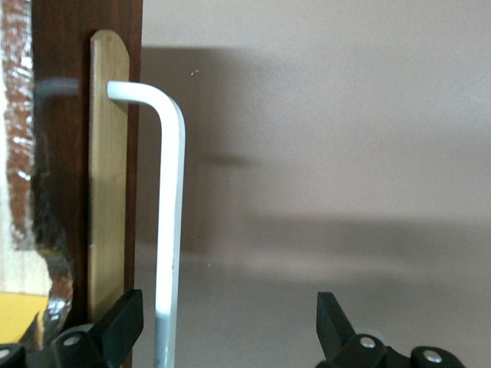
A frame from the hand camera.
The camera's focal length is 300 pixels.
Which edge of the image, right or left, should be trimmed inward to remove the handle at pixel (120, 91) while keeping the yellow block at pixel (19, 308)?
1) right 2) left
1)
Trimming the picture strip by strip from its top, does the yellow block at pixel (19, 308) survive longer than the handle at pixel (120, 91)?
1) no 2) yes
2)
If the robot exchanged the positions of the handle at pixel (120, 91) and the yellow block at pixel (19, 308), would the yellow block at pixel (19, 308) appear on the right or left of the handle at pixel (120, 91)?
1) left 2) right
2)
If you cropped rows off the top of the photo one at a time, which of the handle at pixel (120, 91) or the yellow block at pixel (19, 308) would disappear first?
1) the yellow block 2) the handle
2)
